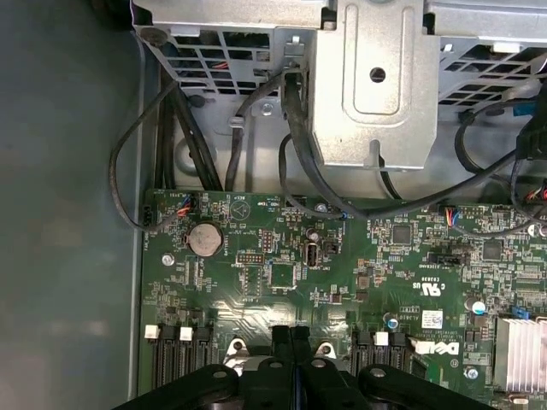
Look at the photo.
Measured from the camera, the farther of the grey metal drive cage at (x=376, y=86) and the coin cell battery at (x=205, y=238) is the coin cell battery.
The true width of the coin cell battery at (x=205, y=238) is 2.2 cm.
